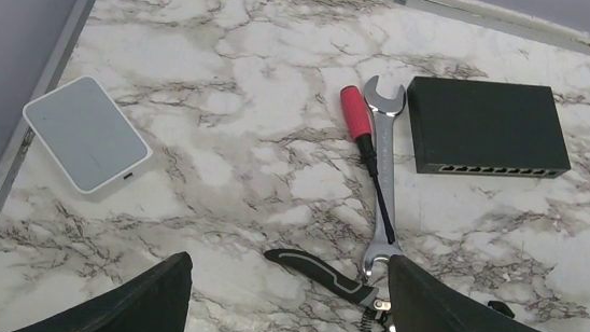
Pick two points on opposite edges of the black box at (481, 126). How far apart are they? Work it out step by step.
True span: about 15.9 cm
Opposite edges: (411, 124), (559, 130)
Span in the image = sqrt((559 - 411)^2 + (130 - 124)^2) = 148 px
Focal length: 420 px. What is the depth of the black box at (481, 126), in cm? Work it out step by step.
Depth = focal length * true span / span in the image = 420 * 15.9 / 148 = 45.1 cm
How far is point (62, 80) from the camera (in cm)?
40.0
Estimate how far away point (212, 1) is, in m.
0.457
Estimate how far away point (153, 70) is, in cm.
41.8
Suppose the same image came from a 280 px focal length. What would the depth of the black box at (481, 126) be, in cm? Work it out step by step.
Depth = focal length * true span / span in the image = 280 * 15.9 / 148 = 30.1 cm
